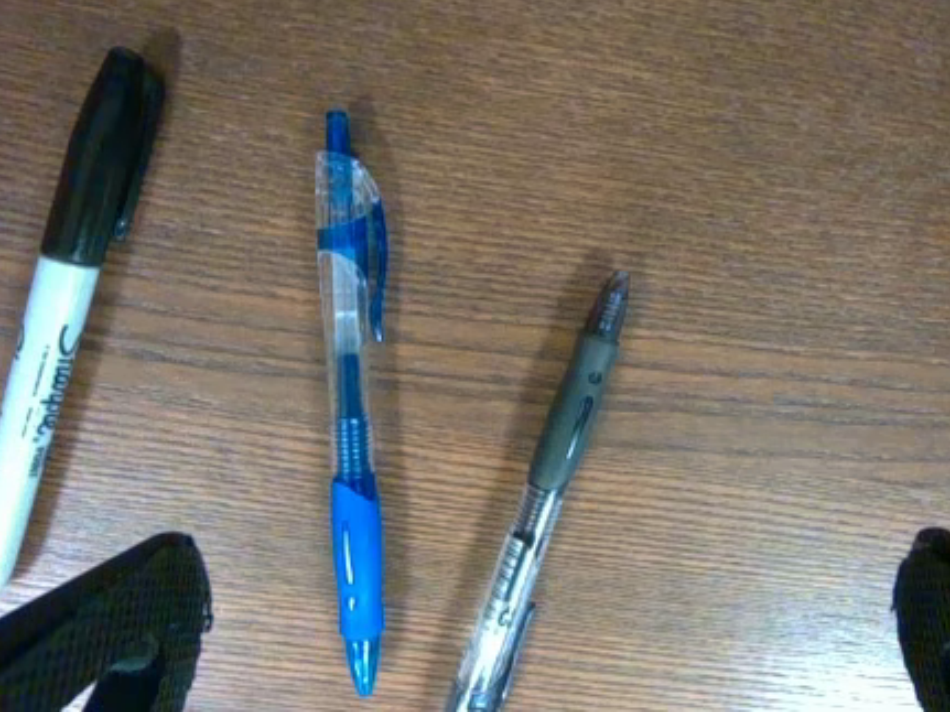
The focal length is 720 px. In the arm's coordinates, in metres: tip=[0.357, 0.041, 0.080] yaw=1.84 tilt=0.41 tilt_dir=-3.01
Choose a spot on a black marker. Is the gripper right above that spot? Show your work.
Black marker: at (62, 327)
Spot straight below the gripper: (540, 436)
Gap right in the picture: about -0.110 m
Gap up in the picture: about 0.027 m
Picture right, in the arm's axes = (cos(yaw), sin(yaw)) = (cos(1.84), sin(1.84)) = (-0.266, 0.964)
Picture up, in the arm's axes = (-sin(yaw), cos(yaw)) = (-0.964, -0.266)
Move = gap right * picture right + gap up * picture up = -0.110 * (-0.266, 0.964) + 0.027 * (-0.964, -0.266) = (0.003, -0.113) m
Target = tip + move = (0.357, 0.041) + (0.003, -0.113) = (0.360, -0.072) m
Length of the move = sqrt(0.003^2 + (-0.113)^2) = 0.113 m
Lined up (within 0.02 m)? 0.113 >= 0.02, so no
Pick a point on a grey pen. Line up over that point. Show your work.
Grey pen: at (552, 472)
Spot straight below the gripper: (540, 436)
Gap right in the picture: about 0.004 m
Gap up in the picture: about -0.008 m
Picture right, in the arm's axes = (cos(yaw), sin(yaw)) = (cos(1.84), sin(1.84)) = (-0.266, 0.964)
Picture up, in the arm's axes = (-sin(yaw), cos(yaw)) = (-0.964, -0.266)
Move = gap right * picture right + gap up * picture up = 0.004 * (-0.266, 0.964) + (-0.008) * (-0.964, -0.266) = (0.007, 0.006) m
Target = tip + move = (0.357, 0.041) + (0.007, 0.006) = (0.364, 0.047) m
Length of the move = sqrt(0.007^2 + 0.006^2) = 0.009 m
Lined up before the move (within 0.02 m)? 0.009 < 0.02, so yes
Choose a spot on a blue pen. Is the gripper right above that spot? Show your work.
Blue pen: at (353, 404)
Spot straight below the gripper: (540, 436)
Gap right in the picture: about -0.044 m
Gap up in the picture: about 0.008 m
Picture right, in the arm's axes = (cos(yaw), sin(yaw)) = (cos(1.84), sin(1.84)) = (-0.266, 0.964)
Picture up, in the arm's axes = (-sin(yaw), cos(yaw)) = (-0.964, -0.266)
Move = gap right * picture right + gap up * picture up = -0.044 * (-0.266, 0.964) + 0.008 * (-0.964, -0.266) = (0.004, -0.045) m
Target = tip + move = (0.357, 0.041) + (0.004, -0.045) = (0.361, -0.004) m
Length of the move = sqrt(0.004^2 + (-0.045)^2) = 0.045 m
Lined up (within 0.02 m)? 0.045 >= 0.02, so no
